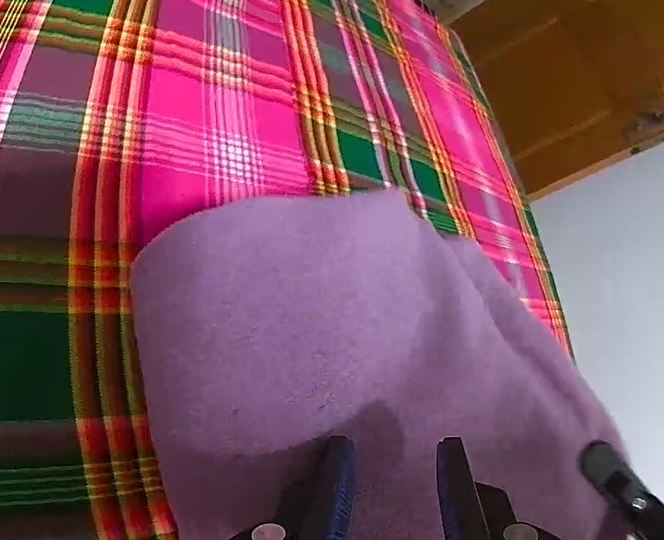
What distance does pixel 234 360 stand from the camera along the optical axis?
0.404 feet

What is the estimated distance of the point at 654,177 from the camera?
1082 millimetres

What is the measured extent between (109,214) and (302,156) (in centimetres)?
12.2

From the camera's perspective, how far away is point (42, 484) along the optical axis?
107 millimetres

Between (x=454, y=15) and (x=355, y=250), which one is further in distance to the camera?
(x=454, y=15)

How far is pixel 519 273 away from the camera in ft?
1.29

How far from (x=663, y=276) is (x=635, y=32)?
778 mm

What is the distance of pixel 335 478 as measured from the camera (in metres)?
0.09

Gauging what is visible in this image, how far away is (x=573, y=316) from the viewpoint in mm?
1234

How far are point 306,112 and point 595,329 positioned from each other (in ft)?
4.07

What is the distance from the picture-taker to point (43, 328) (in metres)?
0.13

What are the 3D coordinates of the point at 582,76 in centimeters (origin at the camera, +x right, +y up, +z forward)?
(73.3, 63.1, 112.0)

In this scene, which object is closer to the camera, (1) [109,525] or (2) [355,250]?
(1) [109,525]

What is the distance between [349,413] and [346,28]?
349 mm

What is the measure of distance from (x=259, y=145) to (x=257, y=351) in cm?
14.0

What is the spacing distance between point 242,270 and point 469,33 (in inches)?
73.49

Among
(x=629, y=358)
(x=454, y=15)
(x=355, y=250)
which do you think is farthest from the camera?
(x=454, y=15)

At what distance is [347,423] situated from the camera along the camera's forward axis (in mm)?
130

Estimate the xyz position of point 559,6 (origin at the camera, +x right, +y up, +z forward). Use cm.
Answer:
(76.8, 100.9, 126.5)

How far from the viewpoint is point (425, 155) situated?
1.163 ft

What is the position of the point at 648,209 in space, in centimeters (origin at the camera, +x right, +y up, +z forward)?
(94.0, 22.1, 108.8)

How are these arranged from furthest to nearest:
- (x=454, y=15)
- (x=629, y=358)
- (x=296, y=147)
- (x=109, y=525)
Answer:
1. (x=454, y=15)
2. (x=629, y=358)
3. (x=296, y=147)
4. (x=109, y=525)

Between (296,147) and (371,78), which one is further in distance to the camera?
(371,78)
